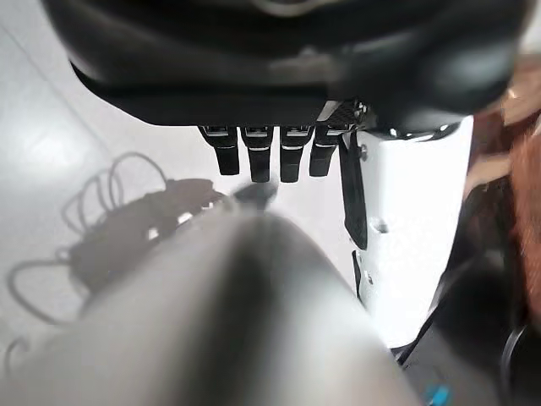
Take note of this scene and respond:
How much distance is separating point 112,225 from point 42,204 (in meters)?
0.062

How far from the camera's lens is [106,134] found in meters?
0.275

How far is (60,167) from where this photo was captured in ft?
0.865

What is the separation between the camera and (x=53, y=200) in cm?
26.4

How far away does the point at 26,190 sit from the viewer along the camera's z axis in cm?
25.5

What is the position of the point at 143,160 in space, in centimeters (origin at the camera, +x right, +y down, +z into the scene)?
(-14.1, -4.0, 28.8)

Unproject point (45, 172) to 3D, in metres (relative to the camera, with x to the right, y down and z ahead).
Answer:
(-0.220, -0.024, 0.260)

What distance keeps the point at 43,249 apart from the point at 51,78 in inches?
6.35

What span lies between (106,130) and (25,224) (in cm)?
11.4

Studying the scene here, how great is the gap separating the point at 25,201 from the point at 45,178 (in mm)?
27

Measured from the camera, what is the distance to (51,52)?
0.252 meters

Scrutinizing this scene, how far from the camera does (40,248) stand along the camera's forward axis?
0.264 meters

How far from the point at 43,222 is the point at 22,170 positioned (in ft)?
0.169

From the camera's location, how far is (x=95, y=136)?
0.272 metres

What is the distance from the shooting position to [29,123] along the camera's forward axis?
0.250 m

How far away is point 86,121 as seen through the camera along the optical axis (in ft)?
0.879

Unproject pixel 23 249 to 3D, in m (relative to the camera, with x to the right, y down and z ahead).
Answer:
(-0.240, 0.048, 0.258)
